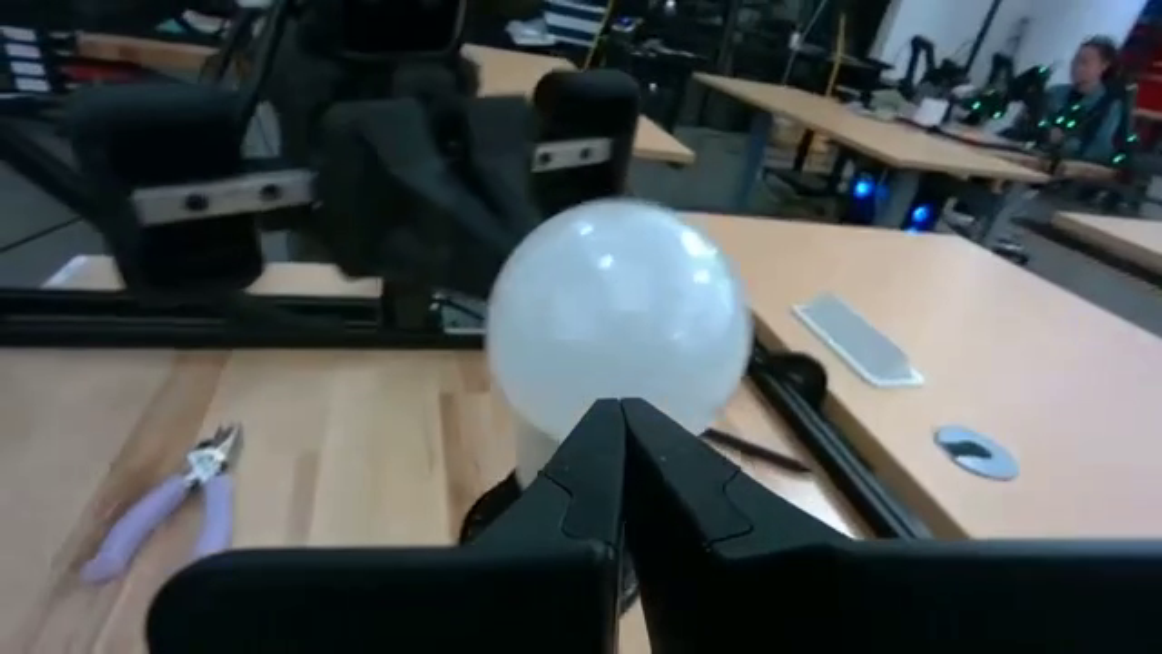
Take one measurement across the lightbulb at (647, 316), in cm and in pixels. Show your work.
True size ≈ 5.6 cm
Edge pixels: (489, 364), (741, 288)
Size in pixels = √((741 - 489)² + (364 - 288)²) = 263 px
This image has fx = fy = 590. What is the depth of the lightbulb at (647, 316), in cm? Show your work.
Distance from the camera = focal length × true size / size in pixels = 590 × 5.6 / 263 = 12.6 cm
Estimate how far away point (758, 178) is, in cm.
352.8
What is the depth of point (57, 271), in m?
0.580
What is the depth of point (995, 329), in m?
0.859
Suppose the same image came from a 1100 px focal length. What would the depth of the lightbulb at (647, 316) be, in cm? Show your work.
Distance from the camera = focal length × true size / size in pixels = 1100 × 5.6 / 263 = 23.4 cm
